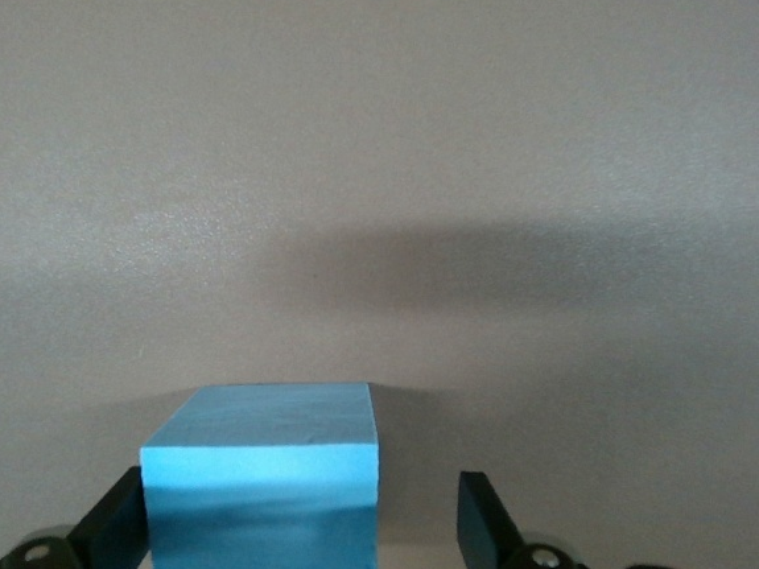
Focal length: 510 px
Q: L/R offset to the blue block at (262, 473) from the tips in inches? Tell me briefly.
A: About 0.3 in to the left, I think.
